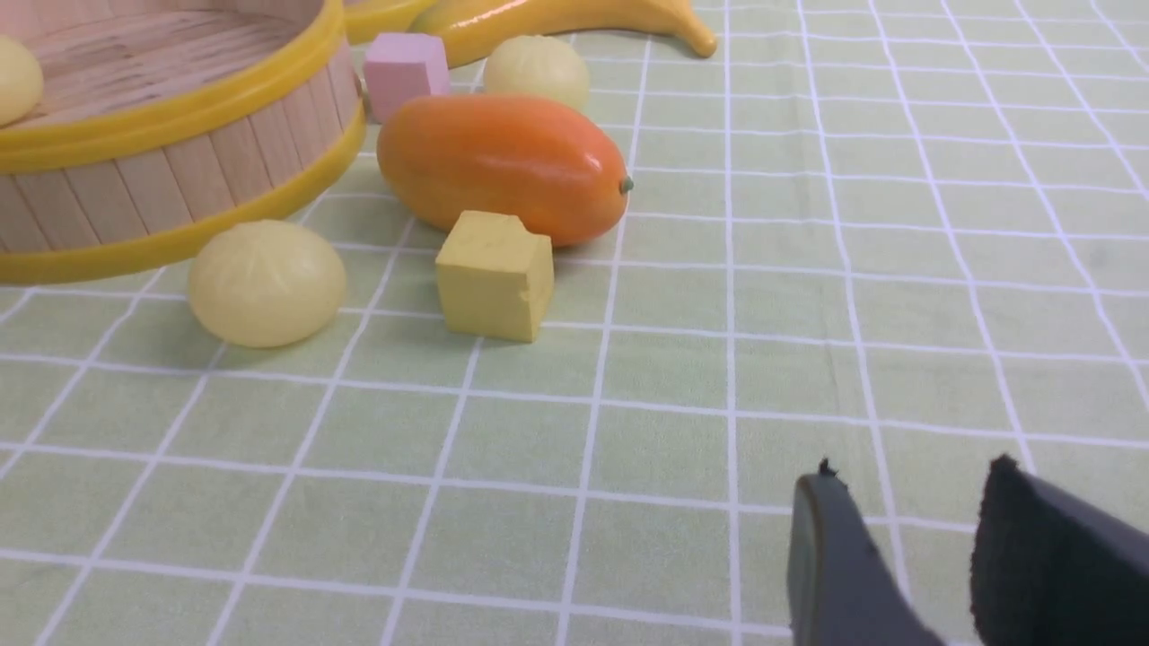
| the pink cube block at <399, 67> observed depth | 41cm |
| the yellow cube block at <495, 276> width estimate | 5cm |
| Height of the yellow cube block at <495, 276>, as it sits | 4cm |
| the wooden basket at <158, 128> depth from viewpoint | 32cm |
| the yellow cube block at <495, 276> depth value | 29cm |
